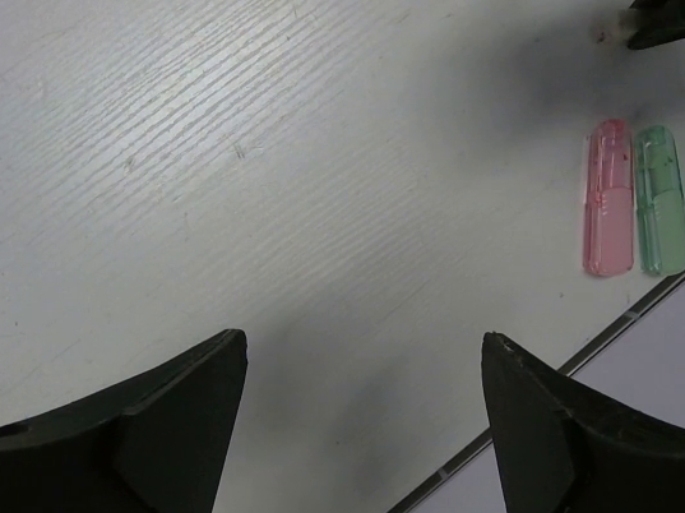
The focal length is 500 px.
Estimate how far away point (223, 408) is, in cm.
13.2
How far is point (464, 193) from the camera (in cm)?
26.5
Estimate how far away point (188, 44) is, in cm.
22.3
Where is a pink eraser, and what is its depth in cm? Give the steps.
Position in the image: (606, 199)
Edges: (608, 120), (608, 276)
Span in the image = 276 - 120 = 156 px
Physical span ≈ 8.5 cm
Depth = focal length * physical span / span in the image = 500 * 8.5 / 156 = 27.2 cm
